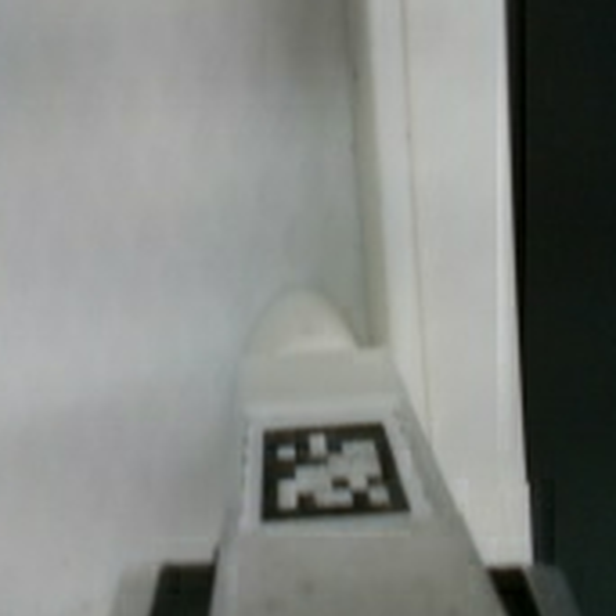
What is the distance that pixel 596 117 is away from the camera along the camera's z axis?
14.9cm

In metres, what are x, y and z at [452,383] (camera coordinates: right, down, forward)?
(0.032, 0.009, 0.125)

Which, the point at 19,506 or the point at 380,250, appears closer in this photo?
the point at 380,250

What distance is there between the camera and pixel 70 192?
13.7cm

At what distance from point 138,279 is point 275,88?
0.043m

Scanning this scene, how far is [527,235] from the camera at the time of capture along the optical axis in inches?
5.94

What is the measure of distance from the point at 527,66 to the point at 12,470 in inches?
5.62

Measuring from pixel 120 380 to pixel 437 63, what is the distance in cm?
8.8

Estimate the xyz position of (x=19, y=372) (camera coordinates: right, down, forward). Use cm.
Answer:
(-7.2, 0.9, 14.1)

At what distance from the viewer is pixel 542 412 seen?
0.517 feet

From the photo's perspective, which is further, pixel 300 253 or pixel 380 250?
pixel 300 253

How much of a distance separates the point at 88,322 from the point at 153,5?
0.153ft

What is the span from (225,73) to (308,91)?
2.0 centimetres

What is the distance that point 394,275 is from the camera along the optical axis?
0.397 ft

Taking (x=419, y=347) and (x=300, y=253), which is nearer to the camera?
(x=419, y=347)

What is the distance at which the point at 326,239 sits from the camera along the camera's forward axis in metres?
0.145

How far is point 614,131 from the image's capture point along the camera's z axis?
0.492ft

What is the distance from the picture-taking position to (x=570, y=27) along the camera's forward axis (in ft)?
0.477

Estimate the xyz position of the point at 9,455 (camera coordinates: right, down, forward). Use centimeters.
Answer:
(-7.5, 2.1, 14.3)

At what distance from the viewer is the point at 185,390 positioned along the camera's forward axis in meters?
0.146

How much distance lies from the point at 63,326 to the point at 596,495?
0.146 metres
